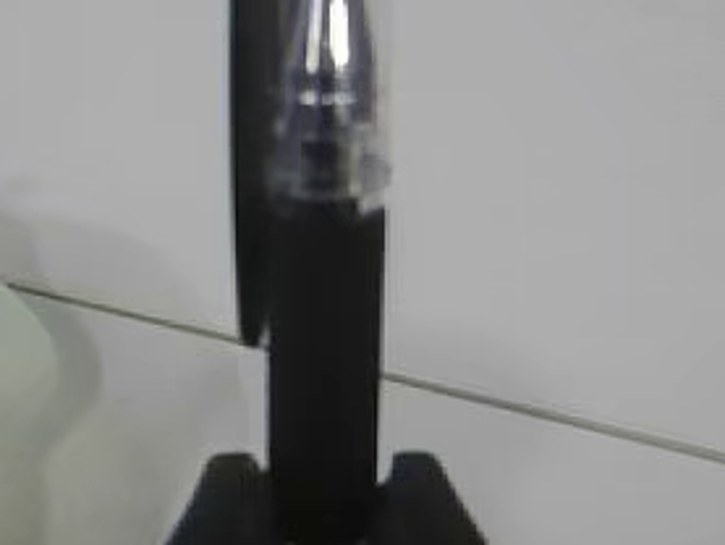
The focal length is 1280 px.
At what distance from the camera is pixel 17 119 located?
477 millimetres

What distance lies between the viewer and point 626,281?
1.283ft

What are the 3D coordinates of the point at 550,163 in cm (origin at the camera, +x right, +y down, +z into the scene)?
(6.2, -3.6, 42.7)

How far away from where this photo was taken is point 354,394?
0.112 m

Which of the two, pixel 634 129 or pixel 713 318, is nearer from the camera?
pixel 713 318

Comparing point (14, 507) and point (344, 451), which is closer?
point (344, 451)

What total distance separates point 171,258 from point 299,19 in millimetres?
327

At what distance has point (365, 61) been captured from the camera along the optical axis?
0.105 m

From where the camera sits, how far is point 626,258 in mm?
397

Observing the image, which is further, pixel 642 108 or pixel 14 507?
pixel 642 108

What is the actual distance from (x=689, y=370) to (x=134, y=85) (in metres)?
0.233

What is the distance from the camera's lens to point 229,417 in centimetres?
37.9

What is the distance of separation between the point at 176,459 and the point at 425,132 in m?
0.147

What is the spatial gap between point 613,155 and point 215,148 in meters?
0.138

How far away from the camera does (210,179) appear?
44.3 cm

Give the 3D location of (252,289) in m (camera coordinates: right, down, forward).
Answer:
(-0.010, 0.001, 0.111)

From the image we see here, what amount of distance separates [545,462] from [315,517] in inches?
9.79

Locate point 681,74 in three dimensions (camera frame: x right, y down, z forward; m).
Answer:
(0.110, -0.068, 0.445)

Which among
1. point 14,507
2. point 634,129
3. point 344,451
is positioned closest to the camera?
point 344,451

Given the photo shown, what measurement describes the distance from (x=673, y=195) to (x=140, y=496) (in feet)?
0.622

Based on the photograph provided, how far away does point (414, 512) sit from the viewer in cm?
10.4

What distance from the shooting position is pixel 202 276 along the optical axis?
0.416 meters

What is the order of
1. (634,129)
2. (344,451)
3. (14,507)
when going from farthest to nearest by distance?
1. (634,129)
2. (14,507)
3. (344,451)
